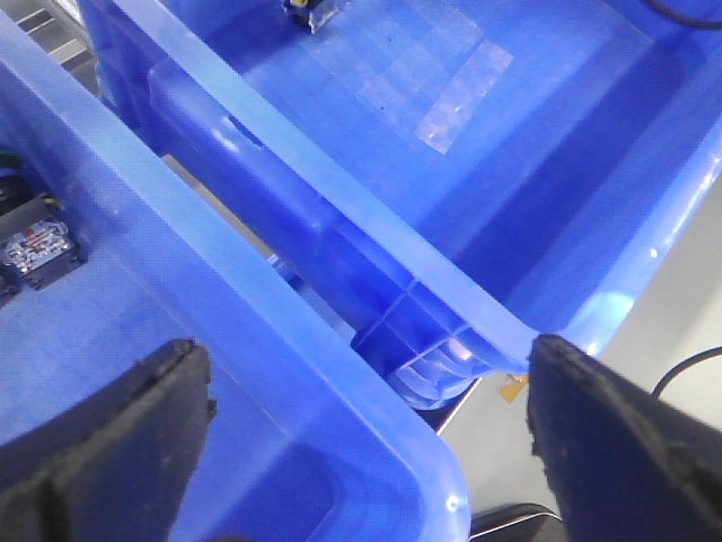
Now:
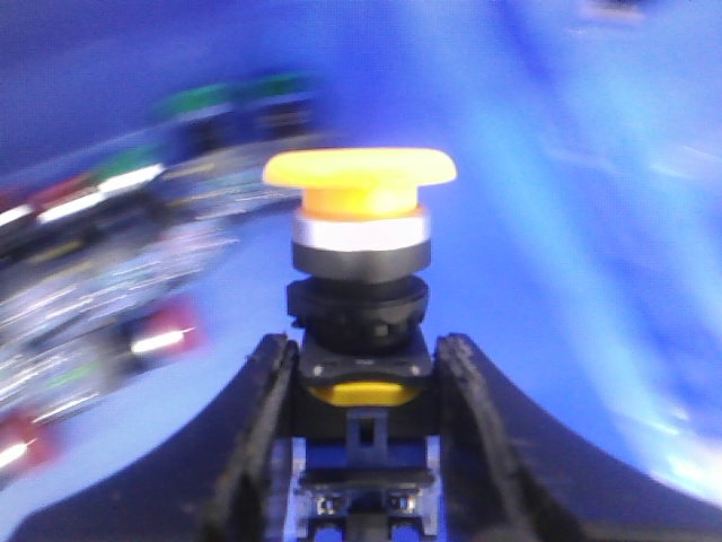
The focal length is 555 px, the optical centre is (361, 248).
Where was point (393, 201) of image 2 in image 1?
out of view
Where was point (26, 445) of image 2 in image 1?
out of view
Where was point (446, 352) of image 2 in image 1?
moved
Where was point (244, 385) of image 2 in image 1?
on the gripper
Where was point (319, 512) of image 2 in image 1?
on the gripper
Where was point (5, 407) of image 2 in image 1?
out of view
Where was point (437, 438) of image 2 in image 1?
on the gripper
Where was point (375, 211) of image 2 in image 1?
out of view
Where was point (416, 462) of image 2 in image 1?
on the gripper
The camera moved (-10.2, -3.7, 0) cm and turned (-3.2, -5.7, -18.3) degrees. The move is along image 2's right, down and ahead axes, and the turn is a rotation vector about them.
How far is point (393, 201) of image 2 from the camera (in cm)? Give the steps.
In image 1: out of view, so can't triangulate
Estimated depth ≈ 11.9 cm
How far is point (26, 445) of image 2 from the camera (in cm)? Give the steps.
In image 1: out of view, so can't triangulate
Estimated depth ≈ 27.4 cm
